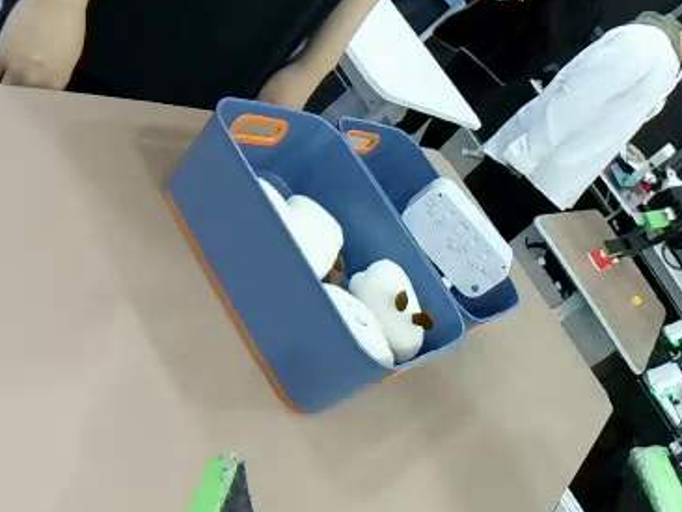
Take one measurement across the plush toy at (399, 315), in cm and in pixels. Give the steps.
True size ~ 8.9 cm
Endpoints: (369, 268), (420, 348)
Size in the image = sqrt((420 - 369)**2 + (348 - 268)**2) = 95 px
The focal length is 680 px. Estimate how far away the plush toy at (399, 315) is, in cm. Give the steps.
Depth = focal length * true size / size in the image = 680 * 8.9 / 95 = 63.7 cm
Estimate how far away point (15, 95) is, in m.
0.464
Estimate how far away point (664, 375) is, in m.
2.110
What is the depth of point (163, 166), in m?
0.579
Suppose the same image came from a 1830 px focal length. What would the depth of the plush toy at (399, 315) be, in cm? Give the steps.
Depth = focal length * true size / size in the image = 1830 * 8.9 / 95 = 171.4 cm
